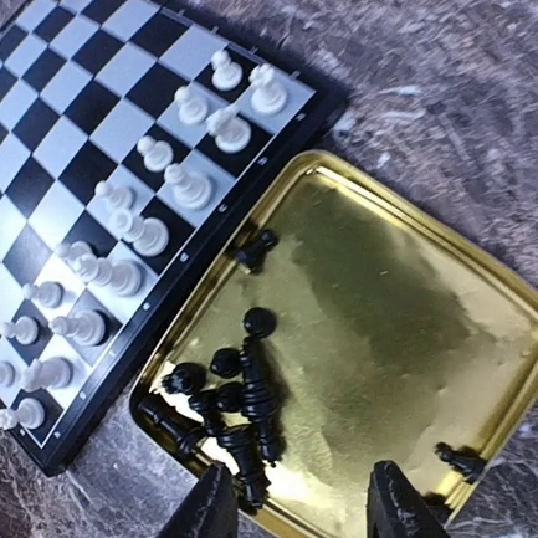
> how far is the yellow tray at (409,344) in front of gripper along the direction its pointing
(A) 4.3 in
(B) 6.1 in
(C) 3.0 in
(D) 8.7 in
(A) 4.3 in
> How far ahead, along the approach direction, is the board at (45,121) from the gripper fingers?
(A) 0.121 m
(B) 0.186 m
(B) 0.186 m
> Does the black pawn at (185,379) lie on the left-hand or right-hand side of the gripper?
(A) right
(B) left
(B) left
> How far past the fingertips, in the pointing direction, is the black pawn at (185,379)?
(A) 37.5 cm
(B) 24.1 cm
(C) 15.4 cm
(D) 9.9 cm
(D) 9.9 cm
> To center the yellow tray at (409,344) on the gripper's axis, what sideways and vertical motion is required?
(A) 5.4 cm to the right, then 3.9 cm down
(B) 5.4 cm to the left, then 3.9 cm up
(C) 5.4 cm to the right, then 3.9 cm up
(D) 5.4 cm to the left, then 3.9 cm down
(A) 5.4 cm to the right, then 3.9 cm down
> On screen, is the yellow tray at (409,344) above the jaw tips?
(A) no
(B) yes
(B) yes
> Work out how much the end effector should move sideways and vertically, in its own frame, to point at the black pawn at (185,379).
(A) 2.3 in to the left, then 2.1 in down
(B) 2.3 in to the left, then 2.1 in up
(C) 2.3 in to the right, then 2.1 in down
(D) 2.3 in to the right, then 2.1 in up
(A) 2.3 in to the left, then 2.1 in down
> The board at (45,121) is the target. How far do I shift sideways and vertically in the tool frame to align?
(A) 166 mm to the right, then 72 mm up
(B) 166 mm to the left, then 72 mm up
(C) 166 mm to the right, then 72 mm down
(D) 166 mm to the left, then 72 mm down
(B) 166 mm to the left, then 72 mm up
